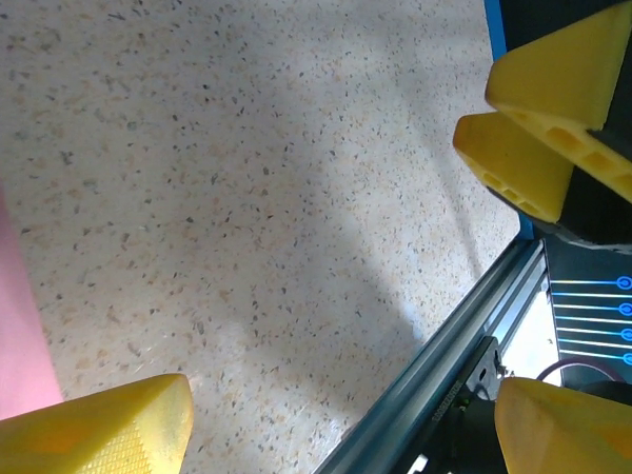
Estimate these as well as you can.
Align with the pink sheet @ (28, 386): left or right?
left

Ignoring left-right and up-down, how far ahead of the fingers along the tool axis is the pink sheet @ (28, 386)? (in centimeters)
2 cm

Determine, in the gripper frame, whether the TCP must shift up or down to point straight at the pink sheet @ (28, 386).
down

